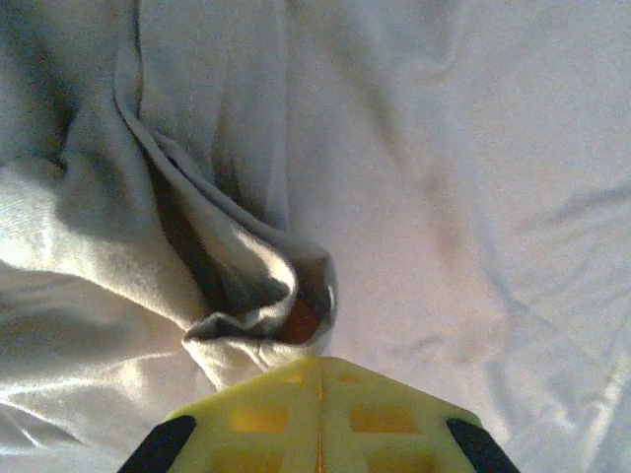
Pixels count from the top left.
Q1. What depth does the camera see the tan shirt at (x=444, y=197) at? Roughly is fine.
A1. 12 centimeters or so.

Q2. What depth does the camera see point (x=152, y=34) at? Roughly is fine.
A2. 8 centimeters or so.

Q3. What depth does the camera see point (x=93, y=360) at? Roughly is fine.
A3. 10 centimeters or so.

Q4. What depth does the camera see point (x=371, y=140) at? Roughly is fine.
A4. 11 centimeters or so.

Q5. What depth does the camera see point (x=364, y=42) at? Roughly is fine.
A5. 9 centimeters or so.

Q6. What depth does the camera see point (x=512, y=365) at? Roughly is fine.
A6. 17 centimeters or so.

